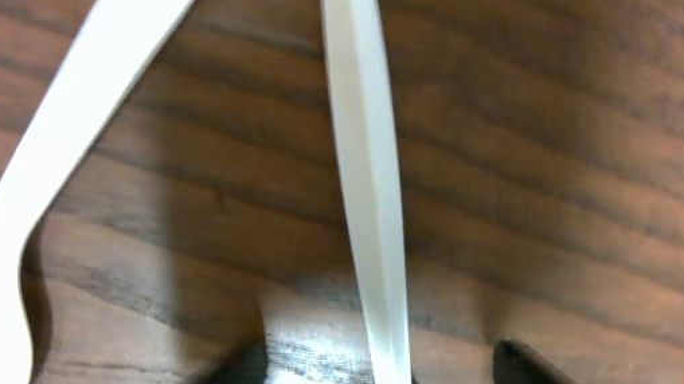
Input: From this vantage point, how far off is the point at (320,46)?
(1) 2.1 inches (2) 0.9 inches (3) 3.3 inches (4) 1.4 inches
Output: (3)
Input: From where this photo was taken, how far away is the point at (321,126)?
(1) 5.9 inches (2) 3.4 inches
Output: (2)
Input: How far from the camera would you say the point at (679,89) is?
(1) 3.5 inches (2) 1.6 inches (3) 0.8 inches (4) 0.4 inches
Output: (1)
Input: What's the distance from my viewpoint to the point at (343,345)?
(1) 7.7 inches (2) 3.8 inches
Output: (2)
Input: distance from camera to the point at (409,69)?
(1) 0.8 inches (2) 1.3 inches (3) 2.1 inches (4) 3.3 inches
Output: (4)
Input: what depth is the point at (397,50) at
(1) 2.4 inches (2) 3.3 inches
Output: (2)
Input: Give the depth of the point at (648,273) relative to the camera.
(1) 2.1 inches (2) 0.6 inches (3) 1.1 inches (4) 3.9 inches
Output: (4)
